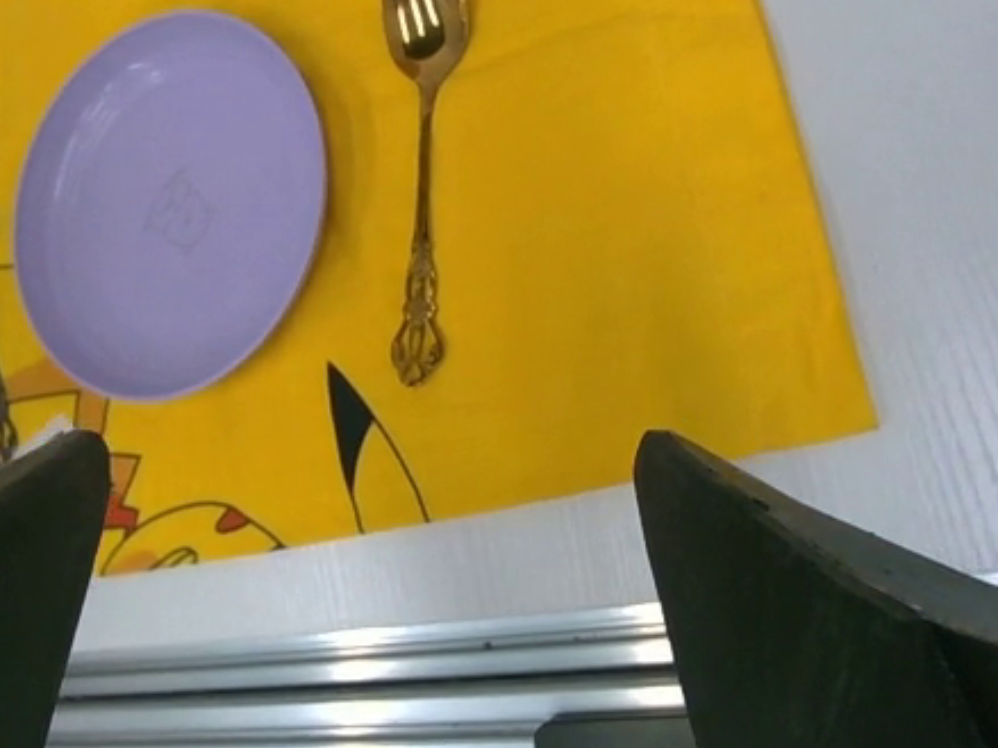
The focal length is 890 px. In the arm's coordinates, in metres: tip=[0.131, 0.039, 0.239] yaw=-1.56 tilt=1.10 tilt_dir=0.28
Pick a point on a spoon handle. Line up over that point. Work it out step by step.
Spoon handle: at (419, 346)
Where the gripper would land: (638, 460)
Error right in the image ≈ -0.092 m
Error up in the image ≈ 0.050 m
Image right, in the arm's axes = (cos(yaw), sin(yaw)) = (cos(-1.56), sin(-1.56)) = (0.011, -1.000)
Image up, in the arm's axes = (-sin(yaw), cos(yaw)) = (1.000, 0.011)
Move = error right * image right + error up * image up = -0.092 * (0.011, -1.000) + 0.050 * (1.000, 0.011) = (0.049, 0.093) m
Target = tip + move = (0.131, 0.039) + (0.049, 0.093) = (0.180, 0.132) m
Length of the move = sqrt(0.049^2 + 0.093^2) = 0.105 m
Lined up already (within 0.02 m)? 0.105 >= 0.02, so no
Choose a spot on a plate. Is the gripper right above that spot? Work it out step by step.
Plate: at (171, 194)
Where the gripper would land: (638, 460)
Error right in the image ≈ -0.234 m
Error up in the image ≈ 0.138 m
Image right, in the arm's axes = (cos(yaw), sin(yaw)) = (cos(-1.56), sin(-1.56)) = (0.011, -1.000)
Image up, in the arm's axes = (-sin(yaw), cos(yaw)) = (1.000, 0.011)
Move = error right * image right + error up * image up = -0.234 * (0.011, -1.000) + 0.138 * (1.000, 0.011) = (0.135, 0.236) m
Target = tip + move = (0.131, 0.039) + (0.135, 0.236) = (0.266, 0.275) m
Length of the move = sqrt(0.135^2 + 0.236^2) = 0.272 m
Lined up (within 0.02 m)? 0.272 >= 0.02, so no
